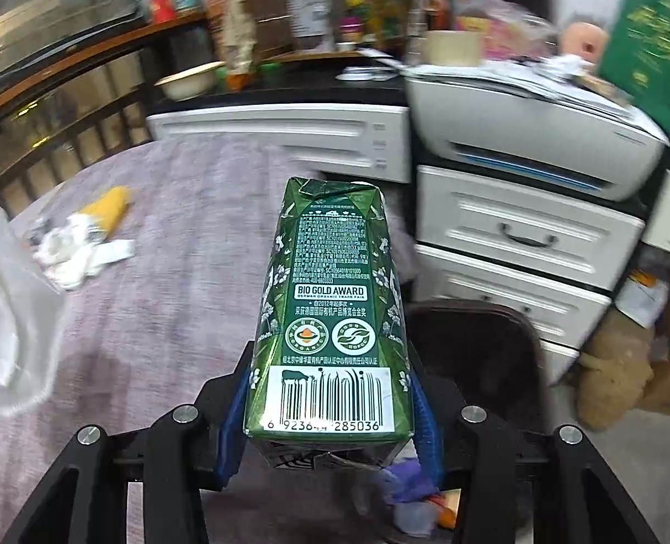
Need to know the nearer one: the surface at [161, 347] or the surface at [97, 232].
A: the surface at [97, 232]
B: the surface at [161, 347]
B
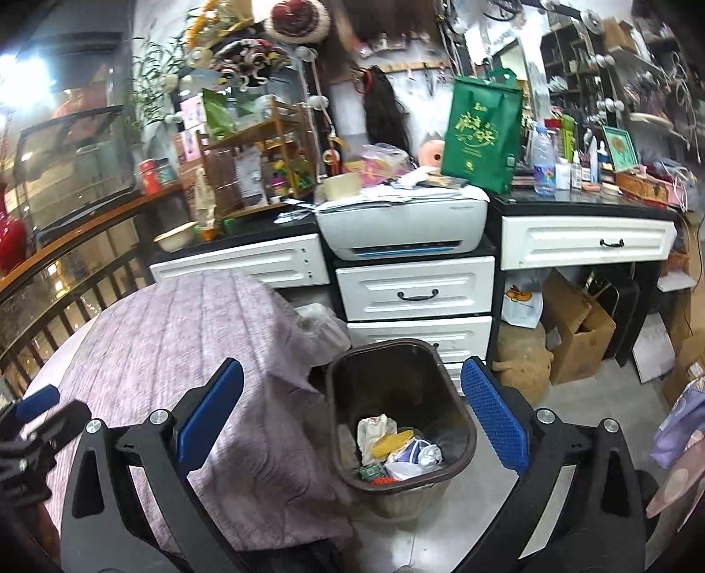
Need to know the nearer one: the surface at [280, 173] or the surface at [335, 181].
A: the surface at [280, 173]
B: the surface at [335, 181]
B
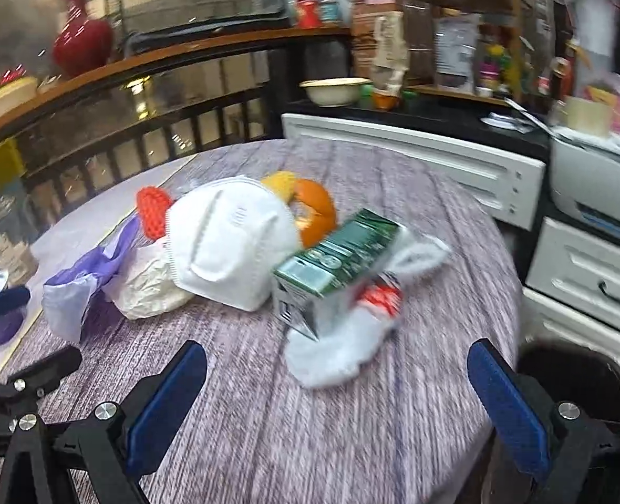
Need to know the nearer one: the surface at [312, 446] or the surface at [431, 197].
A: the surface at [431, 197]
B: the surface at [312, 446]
B
